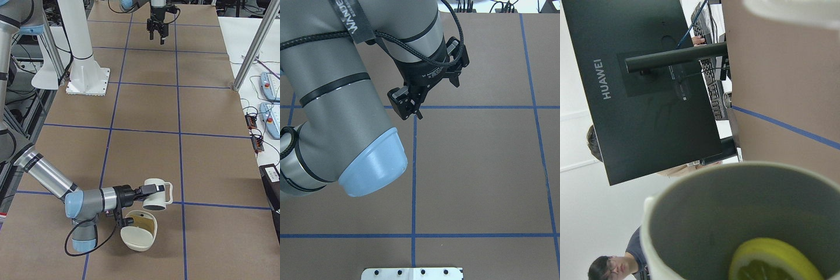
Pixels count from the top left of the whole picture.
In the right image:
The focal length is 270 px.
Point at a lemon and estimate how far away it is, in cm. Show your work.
Pixel: (775, 262)
Endpoints: (732, 259), (808, 259)
Size in pixels = 808 - 732 = 76 px
True size ≈ 4.1 cm
Depth = focal length × true size / size in pixels = 270 × 4.1 / 76 = 14.6 cm
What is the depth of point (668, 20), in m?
0.759
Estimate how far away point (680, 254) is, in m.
0.136
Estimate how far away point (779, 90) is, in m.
0.493
